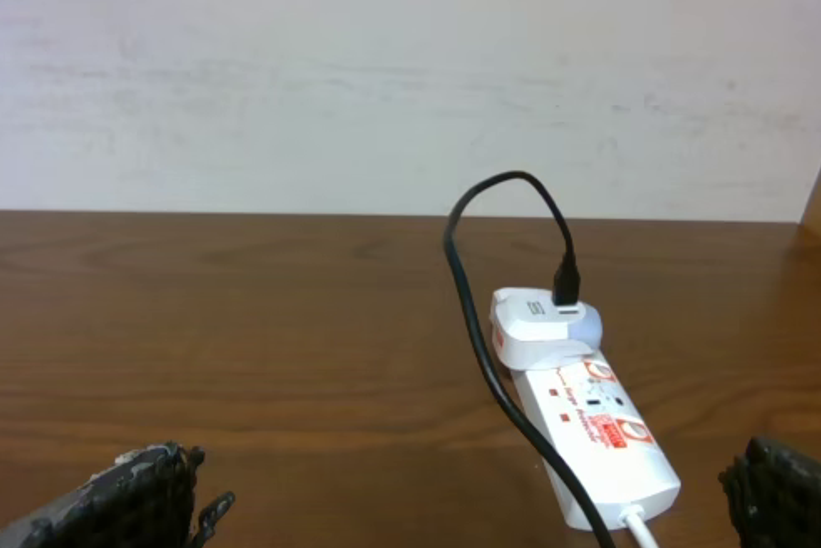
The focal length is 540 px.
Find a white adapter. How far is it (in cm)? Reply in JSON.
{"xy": [581, 410], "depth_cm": 32.8}
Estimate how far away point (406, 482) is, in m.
0.305
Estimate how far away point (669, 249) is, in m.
0.603
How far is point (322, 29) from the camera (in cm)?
51.7
